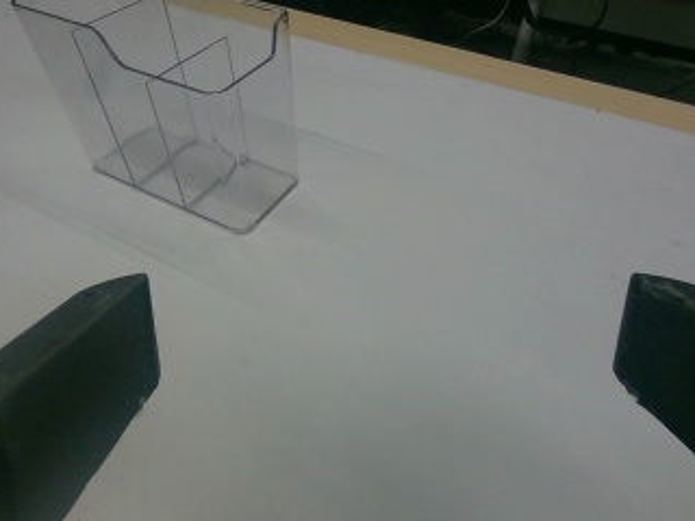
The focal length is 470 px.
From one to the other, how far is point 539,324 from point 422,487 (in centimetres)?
9.9

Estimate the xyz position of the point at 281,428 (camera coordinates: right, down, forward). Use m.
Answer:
(-0.027, 0.069, 0.192)

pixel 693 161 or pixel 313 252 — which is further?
pixel 693 161

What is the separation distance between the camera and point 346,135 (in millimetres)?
329

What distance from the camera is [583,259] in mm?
259

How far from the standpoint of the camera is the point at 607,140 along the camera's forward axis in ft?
1.085

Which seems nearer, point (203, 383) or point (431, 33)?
point (203, 383)

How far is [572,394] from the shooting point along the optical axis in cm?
20.6

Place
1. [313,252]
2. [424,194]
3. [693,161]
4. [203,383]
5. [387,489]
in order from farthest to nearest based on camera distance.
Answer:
[693,161] → [424,194] → [313,252] → [203,383] → [387,489]

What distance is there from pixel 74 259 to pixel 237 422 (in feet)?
0.438

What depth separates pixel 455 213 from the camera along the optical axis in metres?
0.279

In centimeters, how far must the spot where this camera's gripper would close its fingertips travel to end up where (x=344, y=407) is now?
10.2

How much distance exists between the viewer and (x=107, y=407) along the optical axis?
0.071 meters

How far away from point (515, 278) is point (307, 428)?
0.132 meters

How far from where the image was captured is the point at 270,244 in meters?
0.259

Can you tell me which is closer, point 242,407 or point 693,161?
point 242,407

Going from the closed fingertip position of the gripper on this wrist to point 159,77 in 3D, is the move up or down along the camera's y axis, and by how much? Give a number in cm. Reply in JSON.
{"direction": "up", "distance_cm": 9.0}

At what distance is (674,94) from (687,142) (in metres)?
1.530

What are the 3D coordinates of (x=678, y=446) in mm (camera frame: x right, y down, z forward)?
(134, 75, 192)

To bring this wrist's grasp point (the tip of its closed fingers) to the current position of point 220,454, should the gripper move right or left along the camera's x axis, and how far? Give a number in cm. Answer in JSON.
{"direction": "left", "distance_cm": 5.7}

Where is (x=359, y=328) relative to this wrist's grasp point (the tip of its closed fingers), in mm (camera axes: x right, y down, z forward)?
(-1, 24, 112)

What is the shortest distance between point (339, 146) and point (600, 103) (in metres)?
0.241

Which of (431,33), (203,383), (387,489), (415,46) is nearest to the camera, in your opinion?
(387,489)

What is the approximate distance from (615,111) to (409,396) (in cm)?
32.7

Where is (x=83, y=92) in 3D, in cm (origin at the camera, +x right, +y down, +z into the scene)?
(-13.9, -8.9, 24.4)

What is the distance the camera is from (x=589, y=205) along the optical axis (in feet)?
0.944

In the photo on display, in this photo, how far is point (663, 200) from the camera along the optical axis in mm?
290
